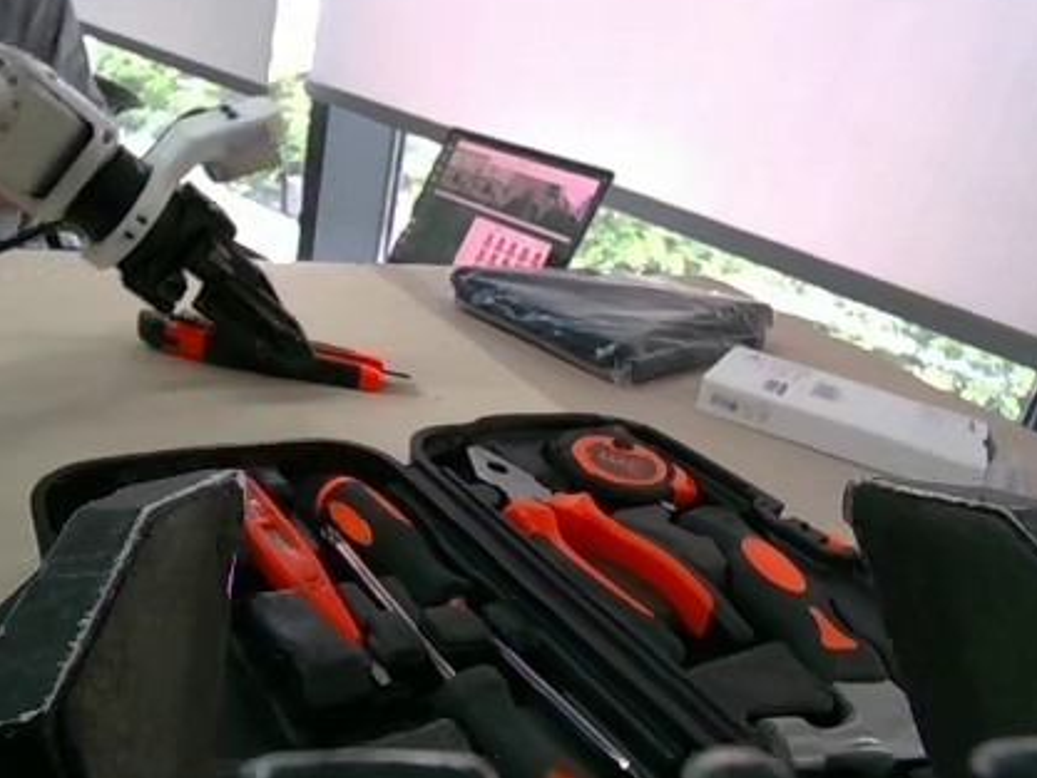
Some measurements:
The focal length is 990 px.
Width of the screwdriver handle at (359, 510) please. Reply in plain English.
Answer: It's about 22 mm across.
From the camera, how far is the screwdriver handle at (359, 510)? Reply in plain English.
Answer: Maybe 362 mm.
